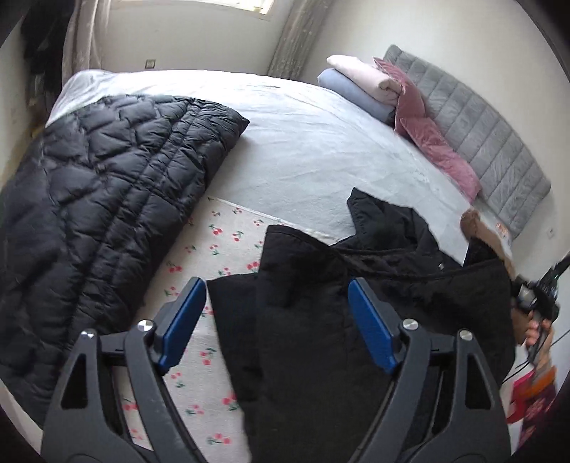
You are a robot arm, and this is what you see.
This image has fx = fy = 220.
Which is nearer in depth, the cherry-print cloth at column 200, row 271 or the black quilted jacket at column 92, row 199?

The black quilted jacket is nearer.

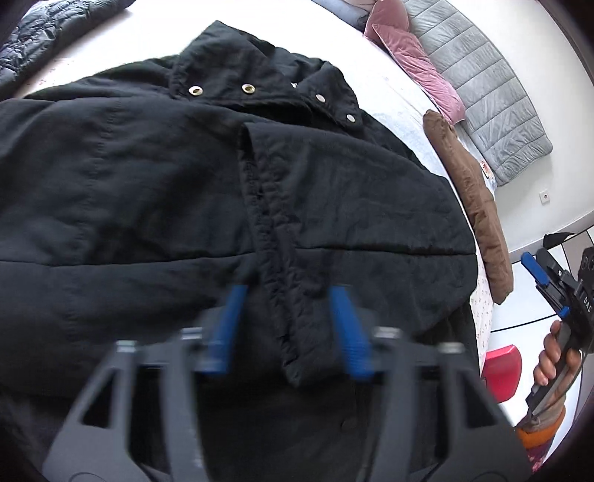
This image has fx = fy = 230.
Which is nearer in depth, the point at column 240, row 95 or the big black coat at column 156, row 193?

The big black coat at column 156, row 193 is nearer.

